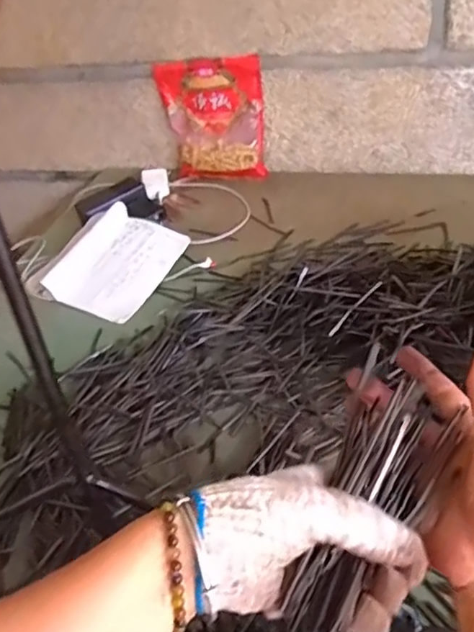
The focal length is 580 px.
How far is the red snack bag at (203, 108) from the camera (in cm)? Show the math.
Opposite edges: (210, 58), (210, 176)
True size ≈ 23.4 cm
Apparent size = 176 - 58 = 118 px
Depth = focal length · true size / apparent size = 580 · 23.4 / 118 = 115.0 cm
